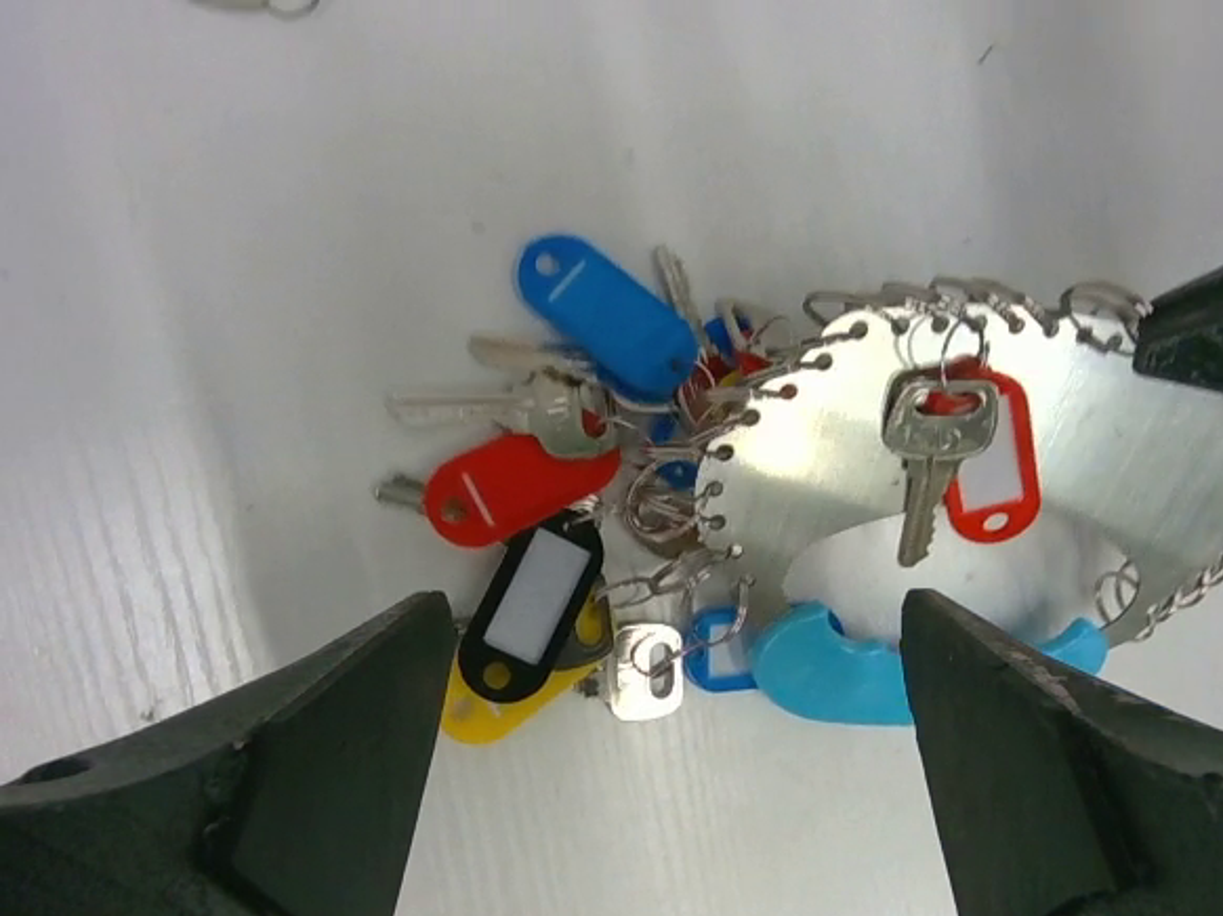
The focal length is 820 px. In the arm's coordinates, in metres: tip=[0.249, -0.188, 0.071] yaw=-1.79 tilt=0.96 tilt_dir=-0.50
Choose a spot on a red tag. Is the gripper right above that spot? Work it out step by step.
Red tag: pixel (1018, 509)
Where the gripper would land: (593, 589)
Gap right in the image ≈ 0.094 m
Gap up in the image ≈ 0.018 m
Image right, in the arm's axes = (cos(yaw), sin(yaw)) = (cos(-1.79), sin(-1.79)) = (-0.217, -0.976)
Image up, in the arm's axes = (-sin(yaw), cos(yaw)) = (0.976, -0.217)
Move = gap right × image right + gap up × image up = 0.094 × (-0.217, -0.976) + 0.018 × (0.976, -0.217) = (-0.003, -0.096) m
Goal = tip + move = (0.249, -0.188) + (-0.003, -0.096) = (0.246, -0.284) m
Distance to move = √((-0.003)² + (-0.096)²) = 0.096 m
Lined up (within 0.02 m)? 0.096 ≥ 0.02, so no
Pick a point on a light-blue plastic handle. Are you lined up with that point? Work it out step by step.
Light-blue plastic handle: pixel (841, 669)
Where the gripper would land: (593, 589)
Gap right in the image ≈ 0.063 m
Gap up in the image ≈ -0.023 m
Image right, in the arm's axes = (cos(yaw), sin(yaw)) = (cos(-1.79), sin(-1.79)) = (-0.217, -0.976)
Image up, in the arm's axes = (-sin(yaw), cos(yaw)) = (0.976, -0.217)
Move = gap right × image right + gap up × image up = 0.063 × (-0.217, -0.976) + (-0.023) × (0.976, -0.217) = (-0.036, -0.056) m
Goal = tip + move = (0.249, -0.188) + (-0.036, -0.056) = (0.213, -0.244) m
Distance to move = √((-0.036)² + (-0.056)²) = 0.067 m
Lined up (within 0.02 m)? 0.067 ≥ 0.02, so no
